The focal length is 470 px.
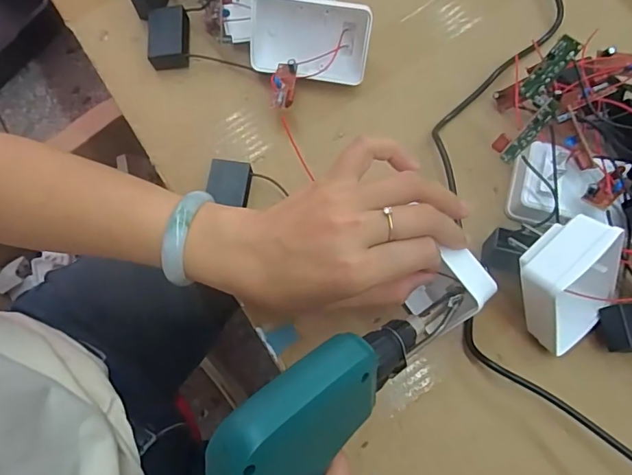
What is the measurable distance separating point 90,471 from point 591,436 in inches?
12.96

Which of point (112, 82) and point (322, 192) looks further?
point (112, 82)

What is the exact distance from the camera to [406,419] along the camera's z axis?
0.31m

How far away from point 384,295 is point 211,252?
4.17 inches

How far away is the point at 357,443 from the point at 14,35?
1.48 metres

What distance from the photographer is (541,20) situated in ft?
1.29

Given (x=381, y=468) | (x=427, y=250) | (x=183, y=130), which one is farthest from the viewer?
(x=183, y=130)

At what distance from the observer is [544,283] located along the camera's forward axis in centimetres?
25.2

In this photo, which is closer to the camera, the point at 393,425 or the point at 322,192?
the point at 322,192

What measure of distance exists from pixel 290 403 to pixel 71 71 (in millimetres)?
1369

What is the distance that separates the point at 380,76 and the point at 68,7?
28.0 cm

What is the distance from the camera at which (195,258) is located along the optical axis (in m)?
0.28

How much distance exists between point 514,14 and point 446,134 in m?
0.13

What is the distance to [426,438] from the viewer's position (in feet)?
1.00

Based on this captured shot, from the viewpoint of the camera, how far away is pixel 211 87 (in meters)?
0.38

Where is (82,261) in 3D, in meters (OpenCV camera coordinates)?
(-0.258, 0.027, 0.518)

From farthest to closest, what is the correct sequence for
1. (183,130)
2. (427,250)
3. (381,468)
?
(183,130)
(381,468)
(427,250)

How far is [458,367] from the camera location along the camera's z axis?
31.4 cm

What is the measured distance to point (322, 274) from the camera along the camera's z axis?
24.0cm

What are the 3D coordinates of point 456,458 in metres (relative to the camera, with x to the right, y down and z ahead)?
(0.090, 0.141, 0.298)

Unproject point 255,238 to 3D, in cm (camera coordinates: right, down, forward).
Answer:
(-3.4, 0.1, 26.6)

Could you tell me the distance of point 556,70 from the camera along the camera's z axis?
320mm
